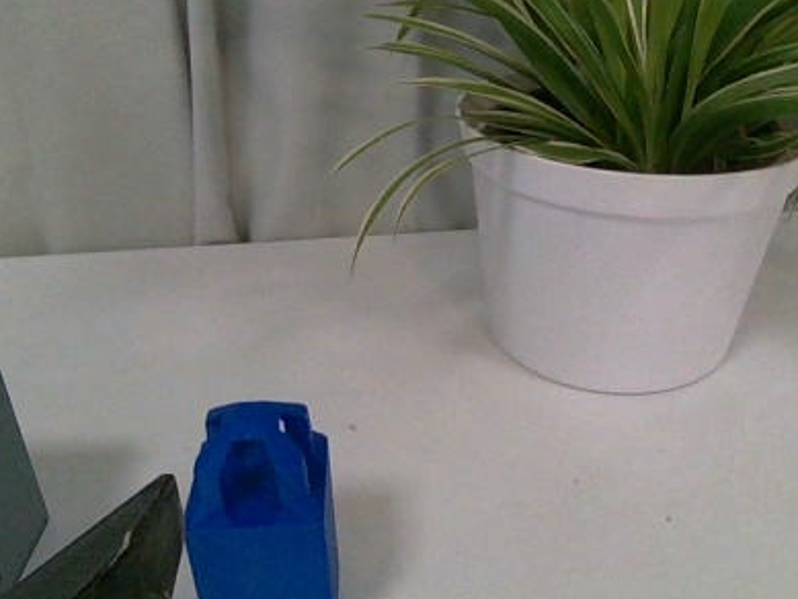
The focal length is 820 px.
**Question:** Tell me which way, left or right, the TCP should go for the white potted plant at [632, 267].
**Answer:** right

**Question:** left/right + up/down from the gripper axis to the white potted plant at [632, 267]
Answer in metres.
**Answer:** right 0.082 and down 0.106

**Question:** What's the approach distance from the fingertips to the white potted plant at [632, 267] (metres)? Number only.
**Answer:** 0.269

